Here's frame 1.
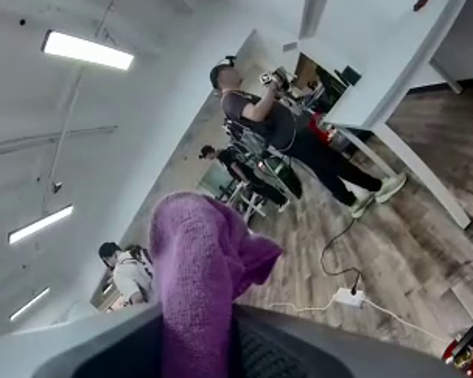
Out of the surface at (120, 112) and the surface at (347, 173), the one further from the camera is the surface at (120, 112).
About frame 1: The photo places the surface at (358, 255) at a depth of 1.49 m.
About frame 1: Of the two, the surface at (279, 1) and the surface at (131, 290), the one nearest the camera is the surface at (131, 290).
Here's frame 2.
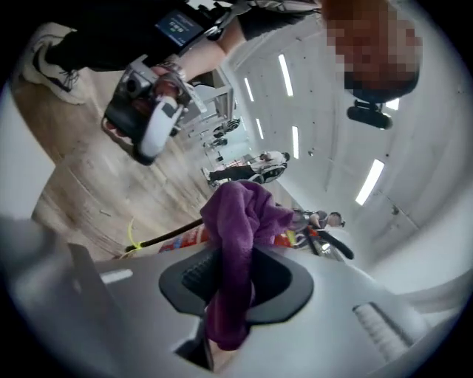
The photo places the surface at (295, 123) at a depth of 3.82 m.
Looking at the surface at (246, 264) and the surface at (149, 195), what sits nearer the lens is the surface at (246, 264).
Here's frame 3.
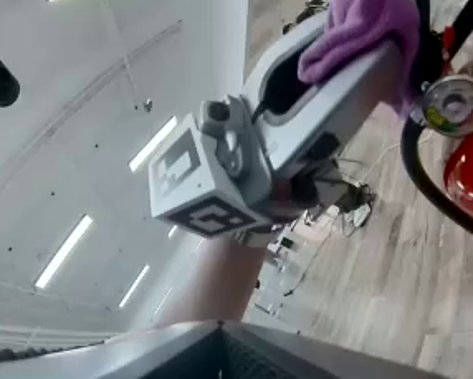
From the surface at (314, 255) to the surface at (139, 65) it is 3.61 m.
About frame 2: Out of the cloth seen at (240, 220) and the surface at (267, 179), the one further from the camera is the surface at (267, 179).
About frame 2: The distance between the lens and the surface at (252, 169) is 1.71 m.
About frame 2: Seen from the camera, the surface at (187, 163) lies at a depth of 1.03 m.
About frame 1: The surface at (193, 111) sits 3.57 m from the camera.
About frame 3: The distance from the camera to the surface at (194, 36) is 3.88 m.
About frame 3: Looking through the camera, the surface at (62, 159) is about 3.07 m away.
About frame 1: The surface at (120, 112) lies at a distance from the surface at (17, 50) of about 2.28 m.
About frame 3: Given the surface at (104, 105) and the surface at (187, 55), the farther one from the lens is the surface at (187, 55).
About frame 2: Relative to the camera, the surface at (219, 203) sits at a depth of 0.11 m.
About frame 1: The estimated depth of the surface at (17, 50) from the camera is 1.47 m.
